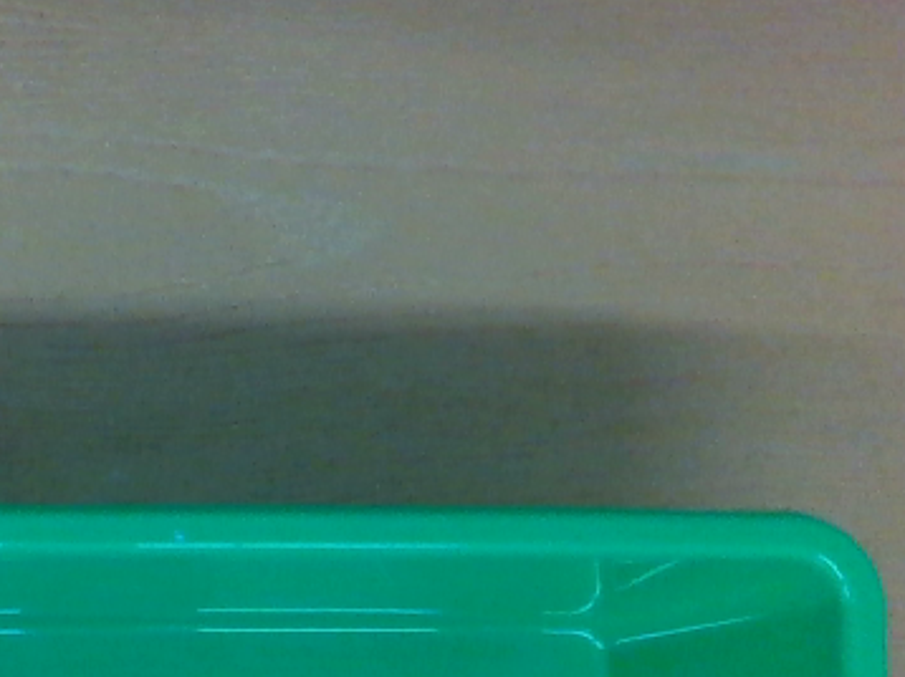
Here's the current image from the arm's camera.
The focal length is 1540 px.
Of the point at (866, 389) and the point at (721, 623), the point at (866, 389) is lower.
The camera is 510 mm above the table.
